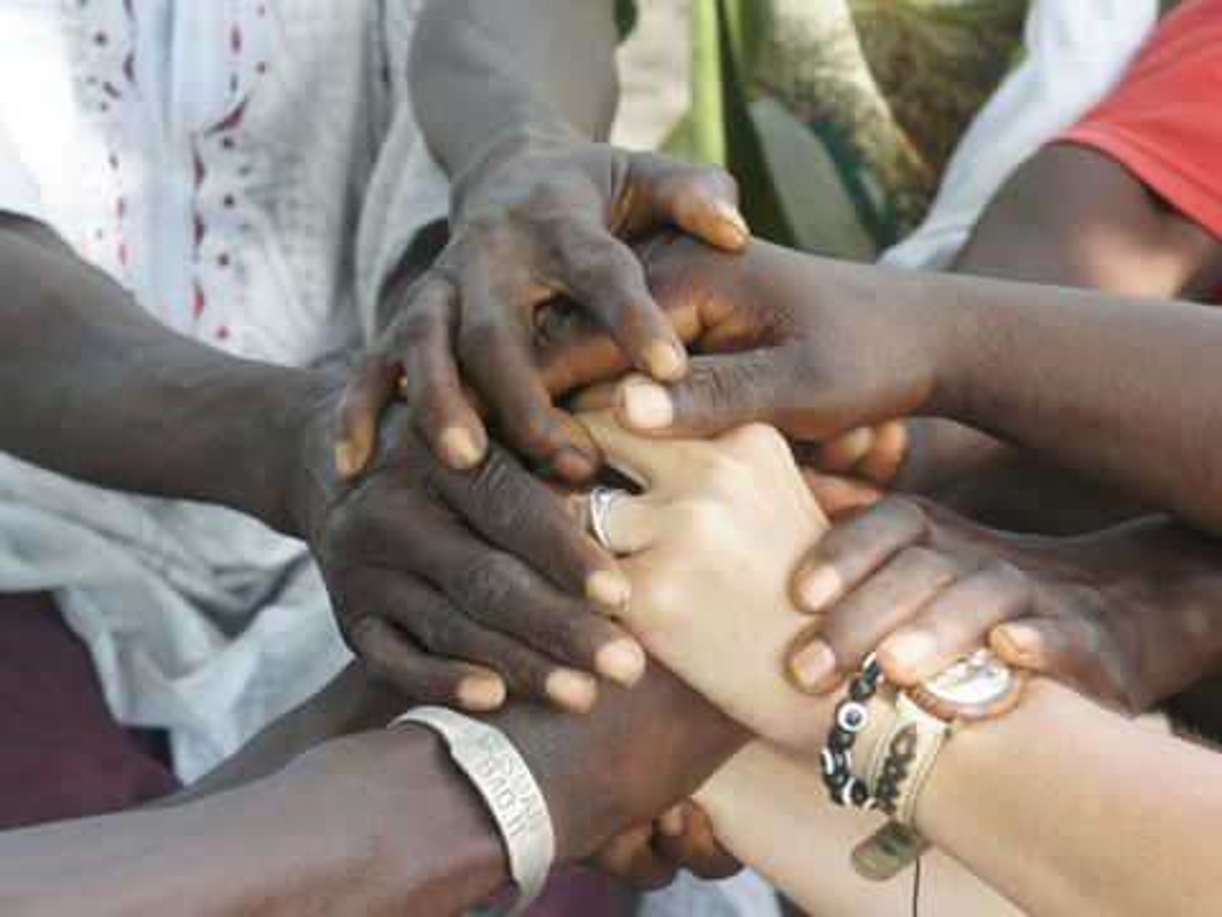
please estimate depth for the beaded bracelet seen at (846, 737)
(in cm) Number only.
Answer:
101.5
